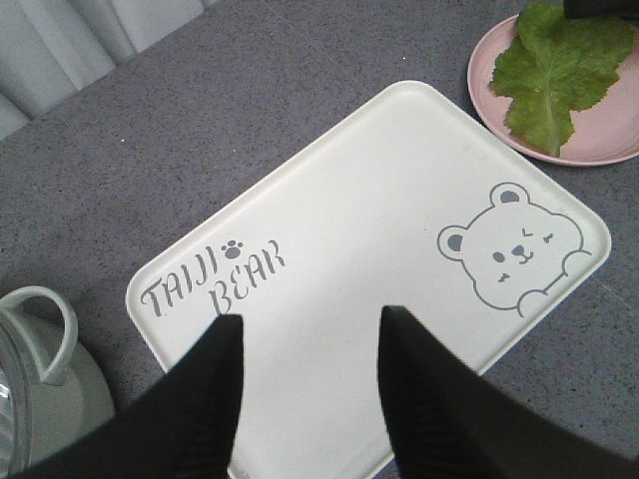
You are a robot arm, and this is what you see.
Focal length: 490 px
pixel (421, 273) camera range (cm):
44
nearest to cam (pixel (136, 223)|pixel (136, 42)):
pixel (136, 223)
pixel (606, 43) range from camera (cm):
51
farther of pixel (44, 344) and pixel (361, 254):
pixel (361, 254)
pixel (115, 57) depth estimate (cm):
61
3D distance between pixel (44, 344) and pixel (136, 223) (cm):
19
